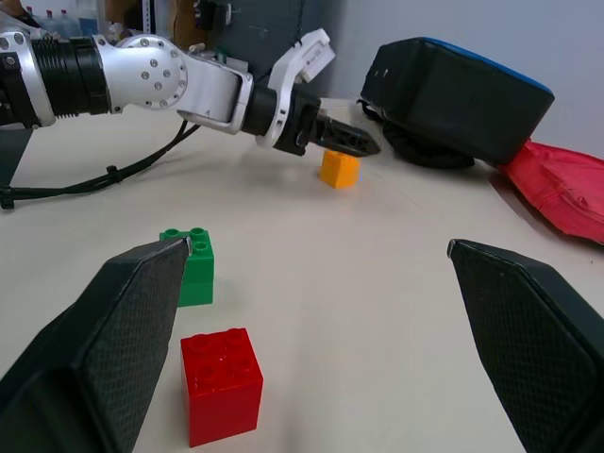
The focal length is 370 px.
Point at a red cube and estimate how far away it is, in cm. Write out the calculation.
Pixel: (222, 382)
Edges: (186, 390), (262, 383)
Span in pixels = √((262 − 186)² + (390 − 383)²) = 76 px
Physical span ≈ 3.2 cm
Distance from the camera = focal length × physical span / span in pixels = 370 × 3.2 / 76 = 15.6 cm
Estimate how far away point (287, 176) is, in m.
0.446
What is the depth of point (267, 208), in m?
0.370
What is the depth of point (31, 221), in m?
0.290
